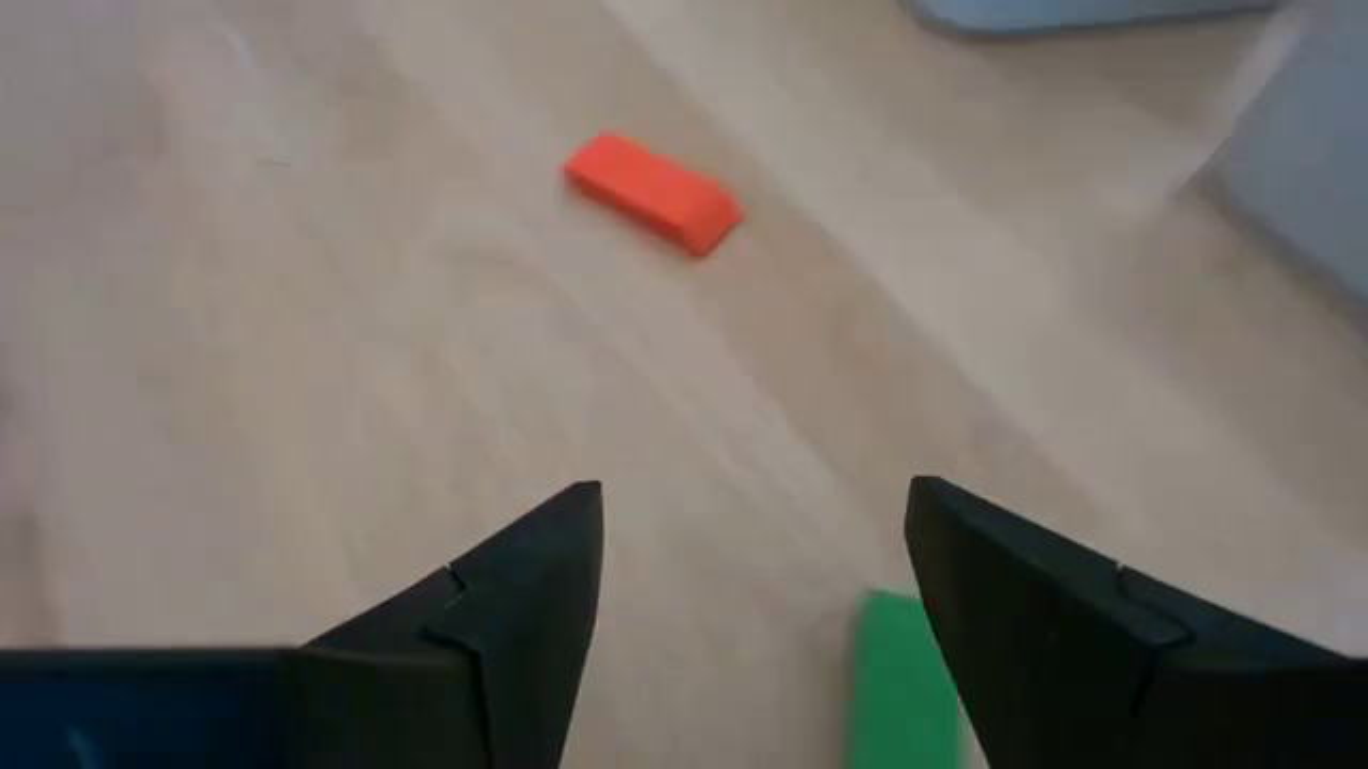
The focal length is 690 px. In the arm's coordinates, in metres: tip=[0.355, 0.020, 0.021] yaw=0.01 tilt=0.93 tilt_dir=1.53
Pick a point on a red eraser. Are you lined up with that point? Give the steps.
Red eraser: pixel (653, 189)
Where the gripper would land if it went straight down: (727, 575)
Error right in the picture: about -0.018 m
Error up in the picture: about 0.103 m
Picture right, in the arm's axes = (cos(yaw), sin(yaw)) = (cos(0.01), sin(0.01)) = (1.000, 0.010)
Picture up, in the arm's axes = (-sin(yaw), cos(yaw)) = (-0.010, 1.000)
Move = error right * picture right + error up * picture up = -0.018 * (1.000, 0.010) + 0.103 * (-0.010, 1.000) = (-0.019, 0.103) m
Goal = tip + move = (0.355, 0.020) + (-0.019, 0.103) = (0.336, 0.123) m
Distance to move = sqrt((-0.019)^2 + 0.103^2) = 0.105 m
Lined up (within 0.02 m)? 0.105 >= 0.02, so no
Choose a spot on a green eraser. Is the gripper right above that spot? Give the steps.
Green eraser: pixel (909, 682)
Where the gripper would land if it went straight down: (727, 575)
Error right in the picture: about 0.034 m
Error up in the picture: about -0.020 m
Picture right, in the arm's axes = (cos(yaw), sin(yaw)) = (cos(0.01), sin(0.01)) = (1.000, 0.010)
Picture up, in the arm's axes = (-sin(yaw), cos(yaw)) = (-0.010, 1.000)
Move = error right * picture right + error up * picture up = 0.034 * (1.000, 0.010) + (-0.020) * (-0.010, 1.000) = (0.034, -0.020) m
Goal = tip + move = (0.355, 0.020) + (0.034, -0.020) = (0.389, 0.000) m
Distance to move = sqrt(0.034^2 + (-0.020)^2) = 0.039 m
Lined up (within 0.02 m)? 0.039 >= 0.02, so no
